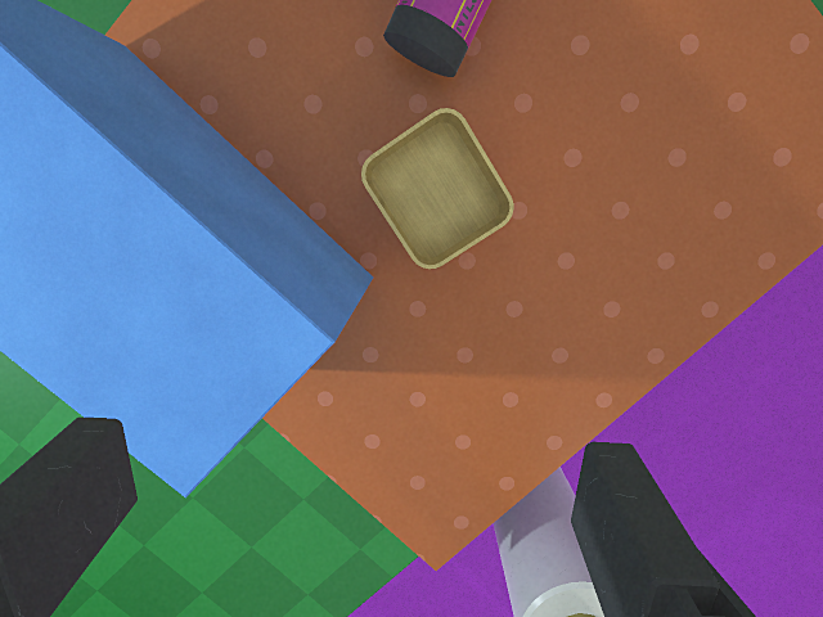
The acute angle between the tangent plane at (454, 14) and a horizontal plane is 26°.
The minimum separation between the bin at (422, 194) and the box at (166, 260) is 31 mm.
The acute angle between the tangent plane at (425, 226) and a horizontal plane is 0°.
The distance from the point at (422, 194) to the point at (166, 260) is 181 mm.
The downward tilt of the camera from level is 78°.
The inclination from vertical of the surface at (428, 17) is 86°.
